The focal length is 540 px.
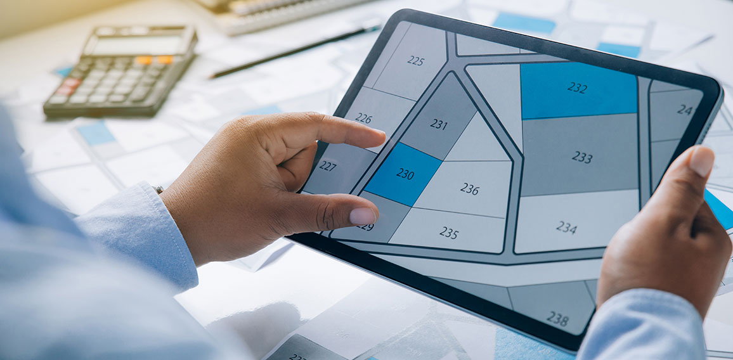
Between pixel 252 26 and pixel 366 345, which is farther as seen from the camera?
pixel 252 26

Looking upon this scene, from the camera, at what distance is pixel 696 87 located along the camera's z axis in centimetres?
46

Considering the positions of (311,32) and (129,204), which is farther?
(311,32)

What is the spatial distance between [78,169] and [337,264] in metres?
0.42

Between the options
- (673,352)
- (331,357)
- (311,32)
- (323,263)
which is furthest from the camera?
(311,32)

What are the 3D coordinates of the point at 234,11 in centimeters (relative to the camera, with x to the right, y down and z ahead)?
(-26, -33, 107)

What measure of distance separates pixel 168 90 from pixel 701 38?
2.92 feet

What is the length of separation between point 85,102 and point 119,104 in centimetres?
5

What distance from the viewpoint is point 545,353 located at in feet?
1.58

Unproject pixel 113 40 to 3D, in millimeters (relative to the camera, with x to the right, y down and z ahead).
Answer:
(-463, -255, 990)

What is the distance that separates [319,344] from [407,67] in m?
0.30

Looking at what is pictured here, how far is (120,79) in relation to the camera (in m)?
0.91

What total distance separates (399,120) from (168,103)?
485 mm

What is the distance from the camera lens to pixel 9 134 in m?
0.29

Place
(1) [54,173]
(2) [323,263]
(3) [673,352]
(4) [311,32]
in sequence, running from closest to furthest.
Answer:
(3) [673,352] → (2) [323,263] → (1) [54,173] → (4) [311,32]

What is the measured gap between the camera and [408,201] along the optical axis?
0.54m

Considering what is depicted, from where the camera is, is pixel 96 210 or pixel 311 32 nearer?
pixel 96 210

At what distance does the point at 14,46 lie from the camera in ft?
3.44

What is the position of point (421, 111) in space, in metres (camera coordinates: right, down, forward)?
(0.06, -0.07, 0.57)

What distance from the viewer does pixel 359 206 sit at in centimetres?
53

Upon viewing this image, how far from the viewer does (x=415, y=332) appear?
51cm

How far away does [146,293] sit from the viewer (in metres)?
0.29

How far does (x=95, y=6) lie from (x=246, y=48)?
0.40 metres
